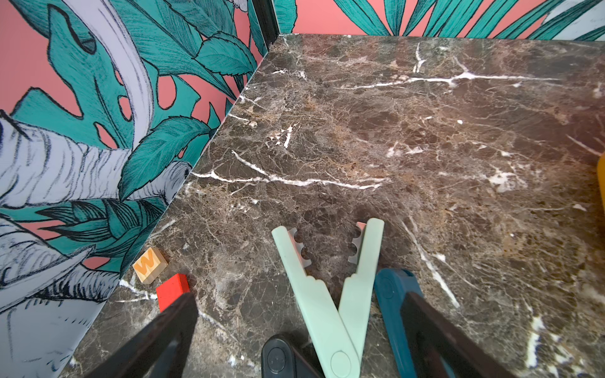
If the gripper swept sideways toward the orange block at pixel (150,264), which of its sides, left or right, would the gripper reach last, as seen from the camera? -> left
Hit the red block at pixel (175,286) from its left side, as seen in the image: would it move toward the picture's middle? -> yes
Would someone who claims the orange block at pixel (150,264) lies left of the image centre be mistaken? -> no
